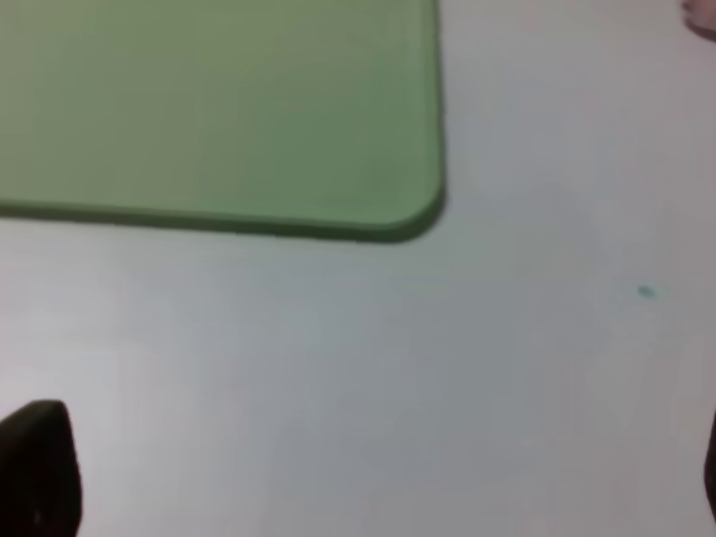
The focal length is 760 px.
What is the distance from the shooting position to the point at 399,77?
400 mm

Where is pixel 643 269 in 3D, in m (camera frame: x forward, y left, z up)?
(0.364, -0.136, -0.001)

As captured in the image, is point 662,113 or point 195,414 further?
point 662,113

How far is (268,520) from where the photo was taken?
0.30 meters

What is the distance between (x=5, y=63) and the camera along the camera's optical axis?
0.39m

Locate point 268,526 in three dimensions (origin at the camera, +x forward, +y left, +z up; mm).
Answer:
(302, 35, -101)

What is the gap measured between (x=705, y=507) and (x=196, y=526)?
24.0cm

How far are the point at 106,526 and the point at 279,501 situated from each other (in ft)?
0.69

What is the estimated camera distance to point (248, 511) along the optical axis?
30.4cm

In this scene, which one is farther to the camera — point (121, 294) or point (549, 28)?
point (549, 28)

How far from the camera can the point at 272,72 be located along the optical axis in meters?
0.40

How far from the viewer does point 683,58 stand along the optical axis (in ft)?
1.39

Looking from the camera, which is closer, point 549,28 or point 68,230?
point 68,230

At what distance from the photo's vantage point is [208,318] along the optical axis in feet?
1.11

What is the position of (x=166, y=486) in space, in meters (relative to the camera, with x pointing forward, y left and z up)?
(0.306, 0.076, -0.086)

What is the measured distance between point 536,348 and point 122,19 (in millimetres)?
270

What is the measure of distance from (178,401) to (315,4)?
22.8 cm

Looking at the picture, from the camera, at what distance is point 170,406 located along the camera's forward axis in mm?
320

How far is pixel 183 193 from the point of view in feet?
1.19

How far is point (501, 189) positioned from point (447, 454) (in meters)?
0.14

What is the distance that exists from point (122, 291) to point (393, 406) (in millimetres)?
130
